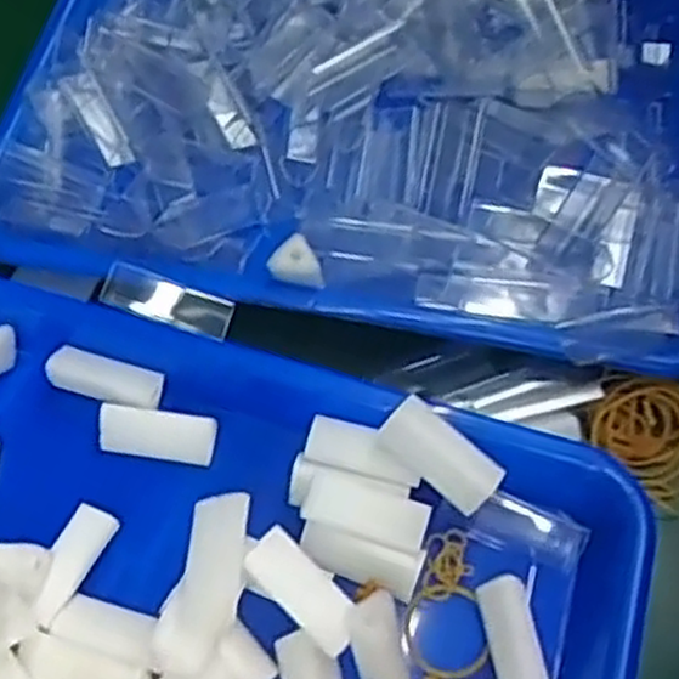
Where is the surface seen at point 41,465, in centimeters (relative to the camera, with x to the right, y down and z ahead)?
(-12.4, 5.2, 37.3)

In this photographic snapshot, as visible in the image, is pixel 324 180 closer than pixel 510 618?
No

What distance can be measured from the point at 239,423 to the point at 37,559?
0.095 metres

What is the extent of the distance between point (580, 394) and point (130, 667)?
0.675 ft

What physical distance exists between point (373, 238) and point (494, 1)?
12.9cm

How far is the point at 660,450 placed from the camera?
380 millimetres

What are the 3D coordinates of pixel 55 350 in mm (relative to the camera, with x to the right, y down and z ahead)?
(-120, 5, 379)

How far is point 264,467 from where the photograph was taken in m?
0.370

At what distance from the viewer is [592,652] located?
0.338 metres

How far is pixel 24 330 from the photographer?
1.245ft

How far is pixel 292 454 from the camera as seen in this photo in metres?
0.369

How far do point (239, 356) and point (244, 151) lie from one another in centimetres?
11.1

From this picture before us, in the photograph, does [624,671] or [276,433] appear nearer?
[624,671]

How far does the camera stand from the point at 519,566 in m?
0.351

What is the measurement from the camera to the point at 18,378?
0.380m

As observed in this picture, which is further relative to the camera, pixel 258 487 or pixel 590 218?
pixel 590 218

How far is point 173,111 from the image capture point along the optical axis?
1.363 ft

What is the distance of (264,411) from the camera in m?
0.371

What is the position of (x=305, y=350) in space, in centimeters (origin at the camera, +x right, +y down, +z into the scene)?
(-1.6, 0.5, 40.3)

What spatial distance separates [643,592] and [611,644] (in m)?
0.022

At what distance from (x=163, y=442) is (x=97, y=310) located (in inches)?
2.42

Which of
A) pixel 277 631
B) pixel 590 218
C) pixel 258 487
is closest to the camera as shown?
pixel 277 631

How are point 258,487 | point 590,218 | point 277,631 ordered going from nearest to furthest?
point 277,631, point 258,487, point 590,218
